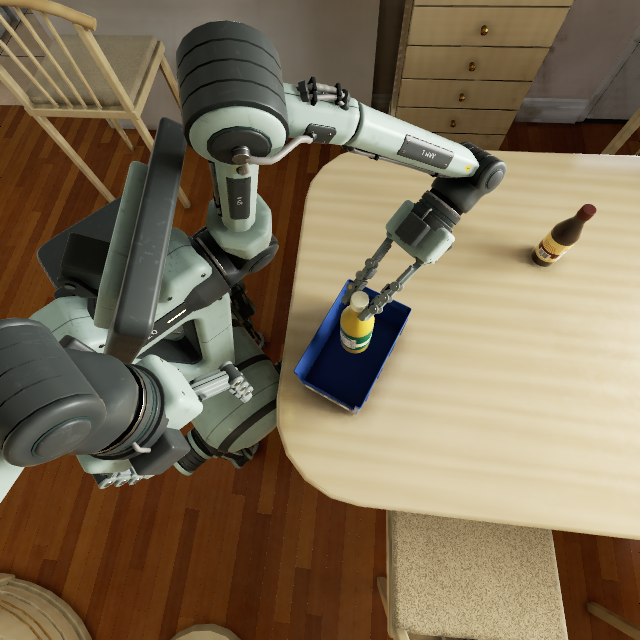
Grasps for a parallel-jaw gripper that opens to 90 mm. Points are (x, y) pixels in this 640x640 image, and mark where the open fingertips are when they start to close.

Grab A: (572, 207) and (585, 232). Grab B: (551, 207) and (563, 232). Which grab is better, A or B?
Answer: A

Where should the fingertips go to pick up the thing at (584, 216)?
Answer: [[567, 217], [592, 222]]

